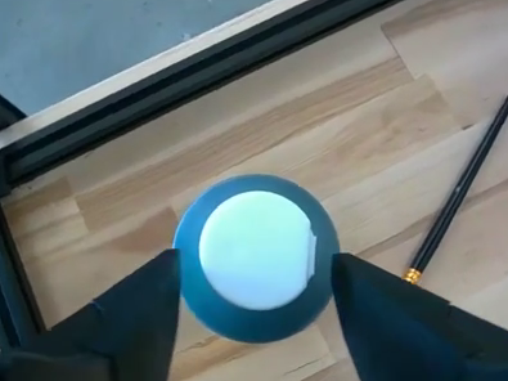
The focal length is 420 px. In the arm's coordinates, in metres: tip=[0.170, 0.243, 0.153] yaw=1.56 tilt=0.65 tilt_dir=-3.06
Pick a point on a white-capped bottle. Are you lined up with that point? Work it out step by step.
White-capped bottle: at (256, 258)
Where the gripper would land, going straight down: (258, 268)
Offset right in the image ≈ -0.001 m
Offset up in the image ≈ 0.001 m
Image right, in the arm's axes = (cos(yaw), sin(yaw)) = (cos(1.56), sin(1.56)) = (0.011, 1.000)
Image up, in the arm's axes = (-sin(yaw), cos(yaw)) = (-1.000, 0.011)
Move = offset right × image right + offset up × image up = -0.001 × (0.011, 1.000) + 0.001 × (-1.000, 0.011) = (-0.001, -0.001) m
New position = tip + move = (0.170, 0.243) + (-0.001, -0.001) = (0.169, 0.242) m
Distance to move = √((-0.001)² + (-0.001)²) = 0.001 m
Lined up (within 0.02 m)? 0.001 < 0.02, so yes
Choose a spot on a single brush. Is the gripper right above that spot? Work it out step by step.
Single brush: at (458, 192)
Where the gripper would land, going straight down: (258, 268)
Offset right in the image ≈ 0.123 m
Offset up in the image ≈ 0.060 m
Image right, in the arm's axes = (cos(yaw), sin(yaw)) = (cos(1.56), sin(1.56)) = (0.011, 1.000)
Image up, in the arm's axes = (-sin(yaw), cos(yaw)) = (-1.000, 0.011)
Move = offset right × image right + offset up × image up = 0.123 × (0.011, 1.000) + 0.060 × (-1.000, 0.011) = (-0.059, 0.124) m
New position = tip + move = (0.170, 0.243) + (-0.059, 0.124) = (0.111, 0.367) m
Distance to move = √((-0.059)² + 0.124²) = 0.137 m
Lined up (within 0.02 m)? 0.137 ≥ 0.02, so no
